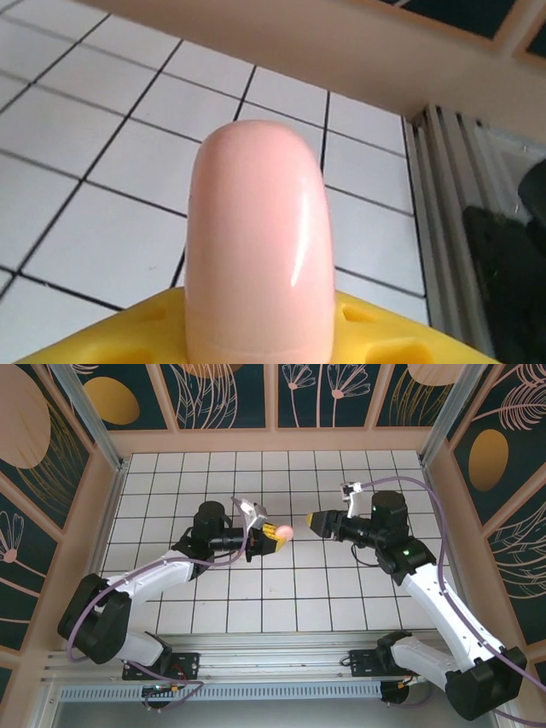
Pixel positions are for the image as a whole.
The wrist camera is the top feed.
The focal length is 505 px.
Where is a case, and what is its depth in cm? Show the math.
Location: (258, 261)
Edge pixels: (187, 263), (332, 263)
Span in pixels = 332 − 187 = 145 px
True span ≈ 1.9 cm
Distance from the camera = focal length × true span ÷ span in pixels = 505 × 1.9 ÷ 145 = 6.6 cm
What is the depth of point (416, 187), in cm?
53.7
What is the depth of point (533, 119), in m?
0.689
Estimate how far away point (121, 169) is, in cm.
43.5
